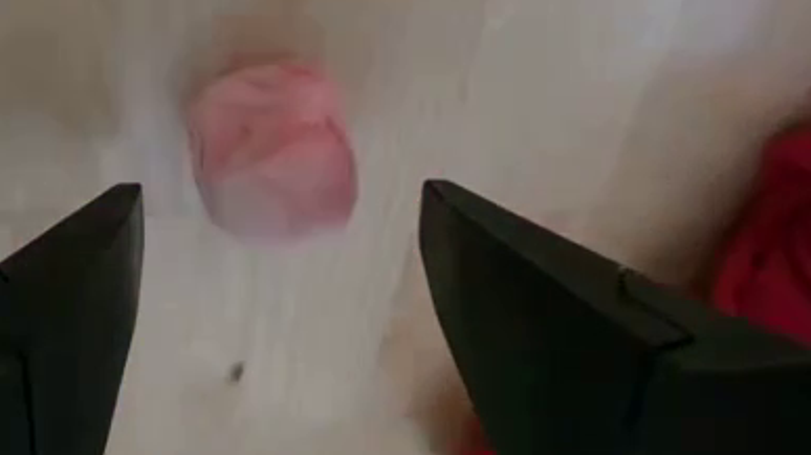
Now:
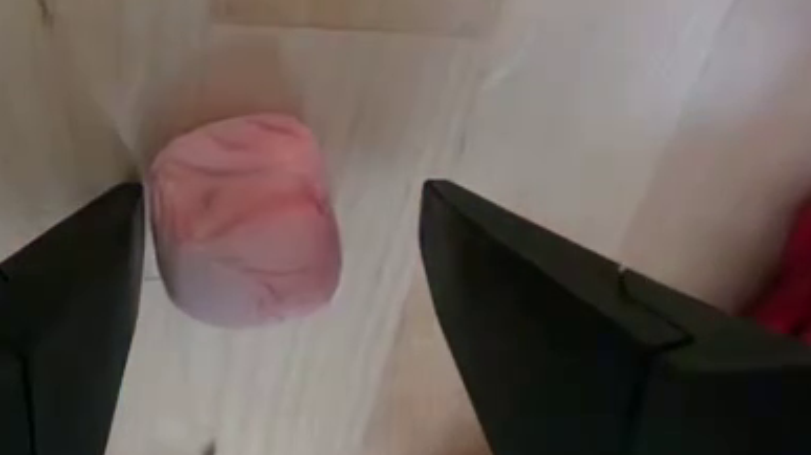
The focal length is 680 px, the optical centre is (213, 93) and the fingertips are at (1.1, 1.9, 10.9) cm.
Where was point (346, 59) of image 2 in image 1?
[360, 10]
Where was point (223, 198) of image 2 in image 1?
[255, 131]
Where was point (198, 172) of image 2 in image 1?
[232, 110]
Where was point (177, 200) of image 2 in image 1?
[215, 133]
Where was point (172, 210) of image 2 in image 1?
[211, 142]
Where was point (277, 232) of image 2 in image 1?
[302, 160]
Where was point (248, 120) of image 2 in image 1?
[276, 65]
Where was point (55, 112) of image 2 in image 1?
[103, 61]
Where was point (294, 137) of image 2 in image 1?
[316, 79]
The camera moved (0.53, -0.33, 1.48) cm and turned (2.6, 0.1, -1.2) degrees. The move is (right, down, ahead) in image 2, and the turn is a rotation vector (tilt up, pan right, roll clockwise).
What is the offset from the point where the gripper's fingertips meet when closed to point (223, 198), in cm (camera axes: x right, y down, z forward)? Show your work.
In image 1: (255, 131)
Lens distortion: small
With the camera's turn undone = (255, 131) rotated by (-2.6, -0.1, 1.2) degrees = (253, 163)
Shift in y = 163 - 198 = -35 px
Pixels from centre = 163 - 93 = 70 px
Depth = (focal length × move down - pixels from centre × move ahead) / shift = (680 × (-0.33) - 70 × 1.48) / (-35) = (-224.4 - 103.6) / (-35) = -328 / (-35) = 9.4 cm
Right of the camera = (x - centre x) × depth / focal length = (223 - 213) × 9.4 / 680 = 0.1 cm
Down from the camera = (y - centre y) × depth / focal length = (198 - 93) × 9.4 / 680 = 1.5 cm
Offset = (right, down, depth) - fingertips = (0.1, 1.5, 9.4) - (1.1, 1.9, 10.9) = (-1.0, -0.4, -1.5) cm
Between the fingers? yes
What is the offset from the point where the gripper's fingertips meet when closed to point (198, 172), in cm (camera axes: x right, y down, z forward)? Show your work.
In image 1: (232, 110)
Lens distortion: small
With the camera's turn undone = (232, 110) rotated by (-2.6, -0.1, 1.2) degrees = (230, 141)
Shift in x = 230 - 198 = 32 px
Pixels from centre = 230 - 213 = 17 px
Depth = (focal length × move right - pixels from centre × move ahead) / shift = (680 × 0.53 - 17 × 1.48) / 32 = (360.4 - 25.16) / 32 = 335.24 / 32 = 10.5 cm
Right of the camera = (x - centre x) × depth / focal length = (198 - 213) × 10.5 / 680 = -0.2 cm
Down from the camera = (y - centre y) × depth / focal length = (172 - 93) × 10.5 / 680 = 1.2 cm
Offset = (right, down, depth) - fingertips = (-0.2, 1.2, 10.5) - (1.1, 1.9, 10.9) = (-1.3, -0.7, -0.4) cm
Between the fingers? yes
